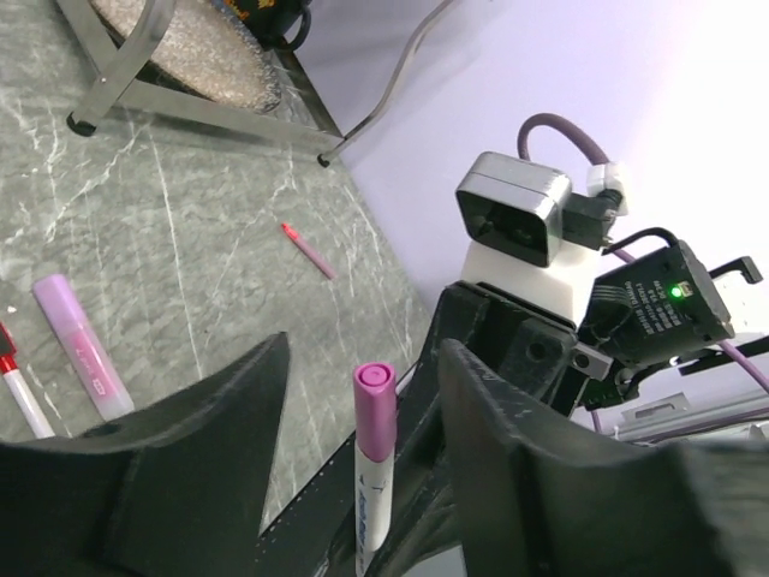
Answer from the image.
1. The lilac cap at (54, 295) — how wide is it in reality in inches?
0.9 inches
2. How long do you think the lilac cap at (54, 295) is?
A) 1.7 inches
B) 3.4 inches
A
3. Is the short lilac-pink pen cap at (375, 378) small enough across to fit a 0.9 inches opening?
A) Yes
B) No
A
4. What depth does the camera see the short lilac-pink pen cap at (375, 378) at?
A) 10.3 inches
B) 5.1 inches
B
